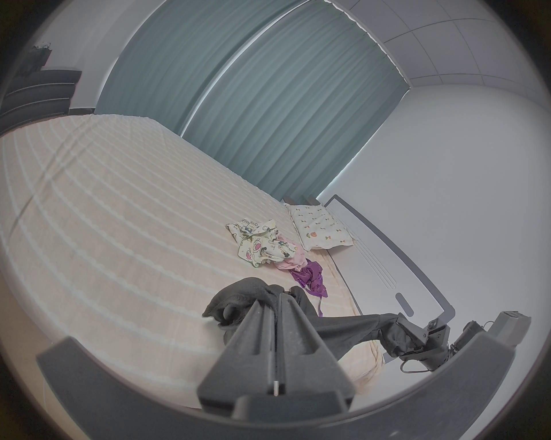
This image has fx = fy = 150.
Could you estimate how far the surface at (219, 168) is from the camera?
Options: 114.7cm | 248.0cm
114.7cm

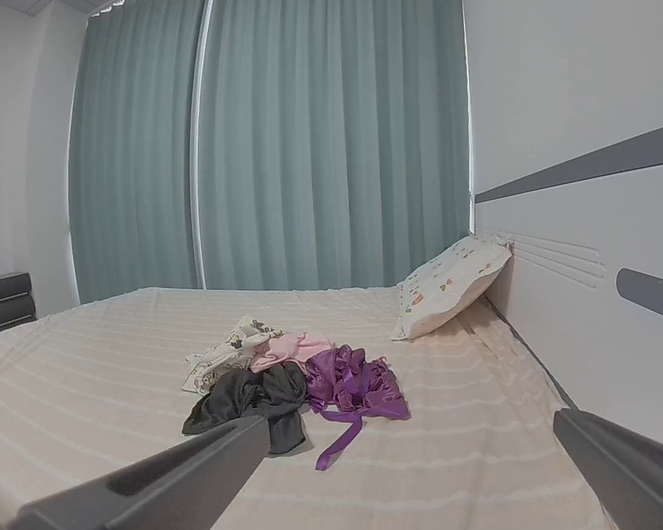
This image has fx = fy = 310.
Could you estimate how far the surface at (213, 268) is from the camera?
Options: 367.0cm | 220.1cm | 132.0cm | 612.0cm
220.1cm

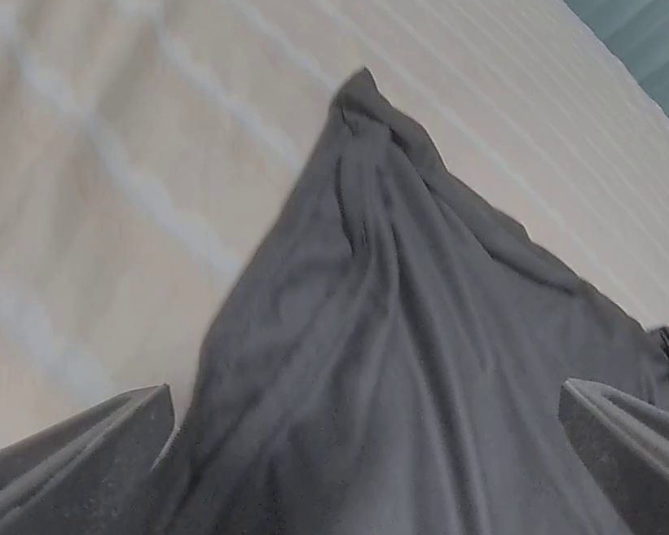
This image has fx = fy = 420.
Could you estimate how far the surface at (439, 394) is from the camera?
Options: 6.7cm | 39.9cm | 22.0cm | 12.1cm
22.0cm

